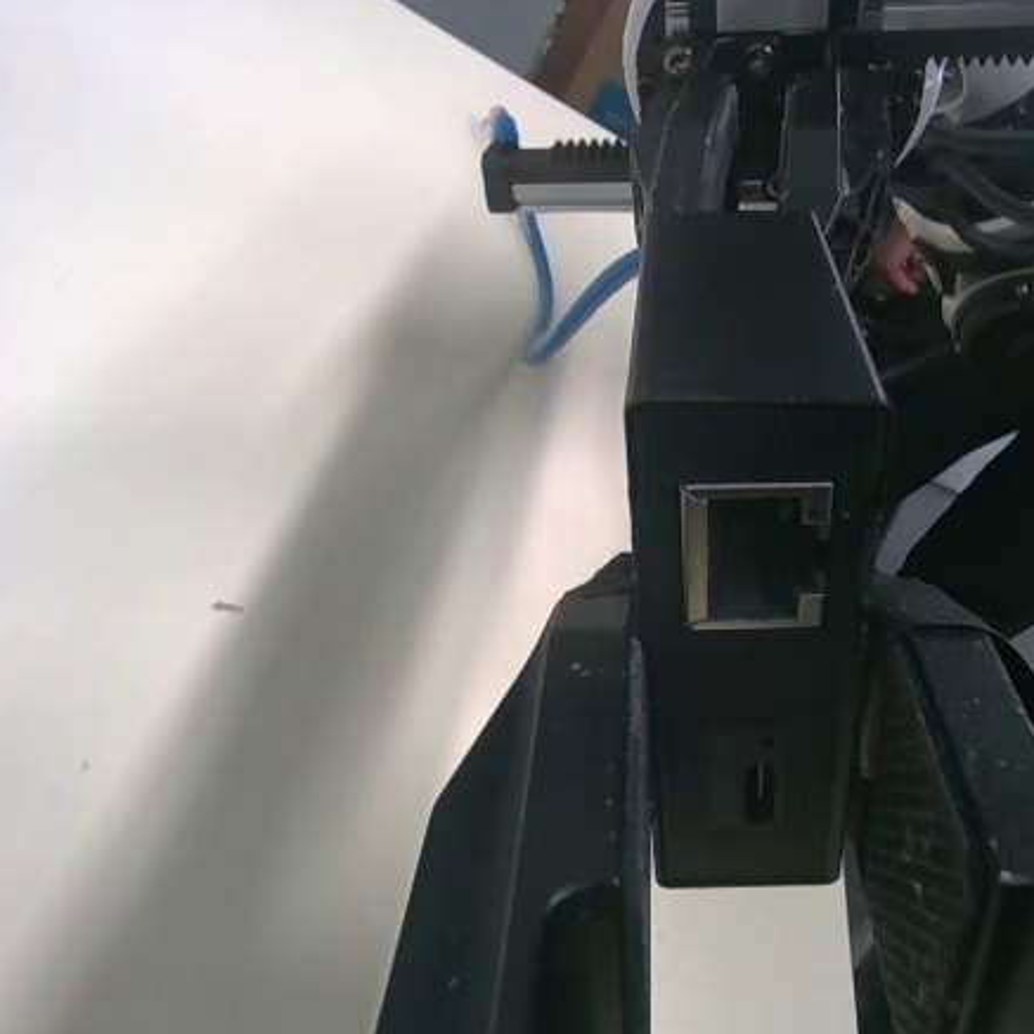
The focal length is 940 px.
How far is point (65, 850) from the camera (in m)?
0.154
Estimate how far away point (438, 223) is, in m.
0.384
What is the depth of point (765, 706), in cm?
8.1
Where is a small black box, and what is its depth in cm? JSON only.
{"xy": [758, 408], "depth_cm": 7.0}
